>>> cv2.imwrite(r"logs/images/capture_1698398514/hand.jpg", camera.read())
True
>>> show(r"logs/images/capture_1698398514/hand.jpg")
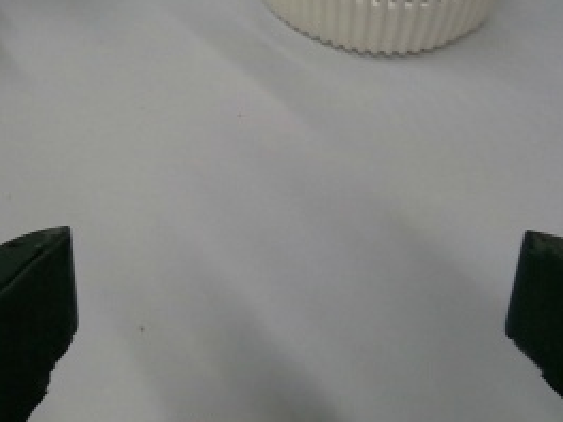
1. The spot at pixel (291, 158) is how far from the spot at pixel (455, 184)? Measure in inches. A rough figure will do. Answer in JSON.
{"estimate_in": 3}
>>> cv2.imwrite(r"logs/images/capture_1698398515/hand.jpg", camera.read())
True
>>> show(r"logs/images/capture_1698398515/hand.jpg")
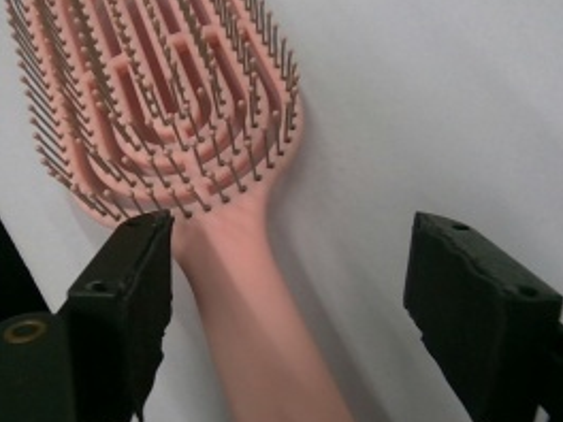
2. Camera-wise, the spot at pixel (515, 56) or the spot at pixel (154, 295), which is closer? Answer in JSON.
{"estimate": "spot at pixel (154, 295)"}
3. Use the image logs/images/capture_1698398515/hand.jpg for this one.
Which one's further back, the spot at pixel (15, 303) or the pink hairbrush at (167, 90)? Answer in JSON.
{"estimate": "spot at pixel (15, 303)"}
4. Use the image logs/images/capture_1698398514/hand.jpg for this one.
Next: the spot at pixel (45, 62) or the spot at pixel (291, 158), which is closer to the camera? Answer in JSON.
{"estimate": "spot at pixel (291, 158)"}
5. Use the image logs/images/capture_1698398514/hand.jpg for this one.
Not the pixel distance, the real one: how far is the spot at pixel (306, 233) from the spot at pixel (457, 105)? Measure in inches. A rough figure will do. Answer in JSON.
{"estimate_in": 4}
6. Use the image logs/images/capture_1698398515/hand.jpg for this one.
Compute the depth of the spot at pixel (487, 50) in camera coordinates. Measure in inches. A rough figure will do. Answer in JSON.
{"estimate_in": 6}
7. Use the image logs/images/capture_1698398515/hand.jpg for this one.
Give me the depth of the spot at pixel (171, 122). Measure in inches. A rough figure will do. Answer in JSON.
{"estimate_in": 5}
